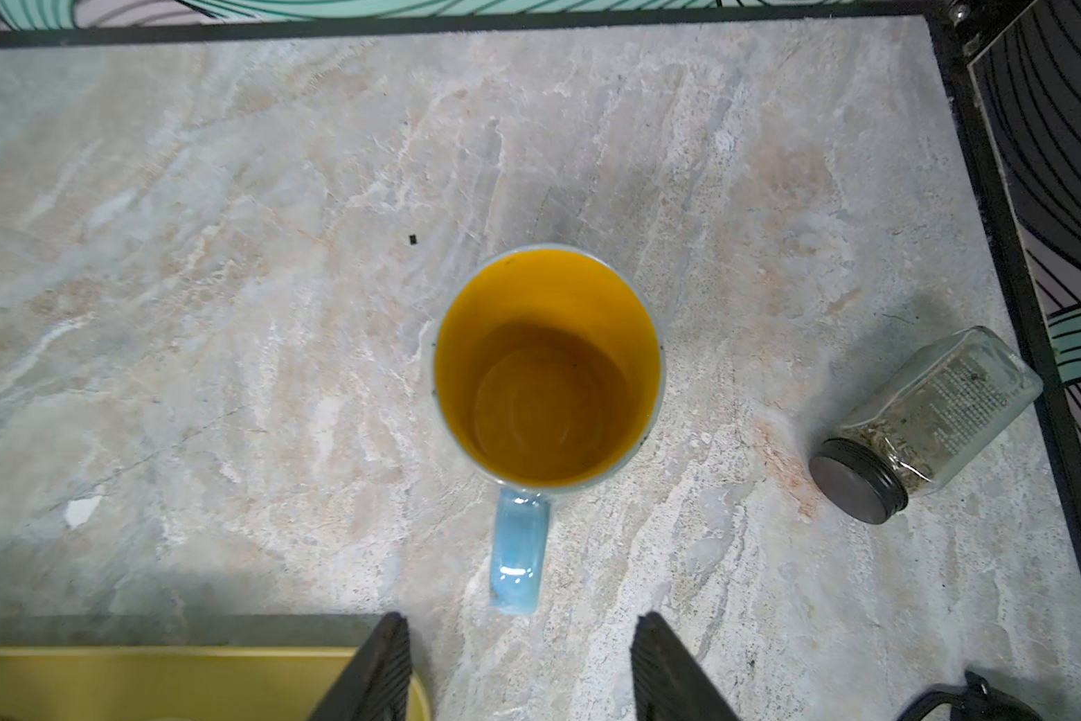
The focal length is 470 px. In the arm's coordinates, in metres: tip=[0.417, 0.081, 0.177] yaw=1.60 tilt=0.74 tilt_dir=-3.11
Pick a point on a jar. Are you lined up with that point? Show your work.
Jar: pixel (903, 443)
Spot straight below the gripper: (514, 587)
Gap right in the picture ≈ 0.189 m
Gap up in the picture ≈ 0.052 m
Picture right, in the arm's axes = (cos(yaw), sin(yaw)) = (cos(1.60), sin(1.60)) = (-0.029, 1.000)
Picture up, in the arm's axes = (-sin(yaw), cos(yaw)) = (-1.000, -0.029)
Move = gap right × picture right + gap up × picture up = 0.189 × (-0.029, 1.000) + 0.052 × (-1.000, -0.029) = (-0.057, 0.187) m
Target = tip + move = (0.417, 0.081) + (-0.057, 0.187) = (0.360, 0.268) m
Distance to move = √((-0.057)² + 0.187²) = 0.195 m
Lined up (within 0.02 m)? 0.195 ≥ 0.02, so no
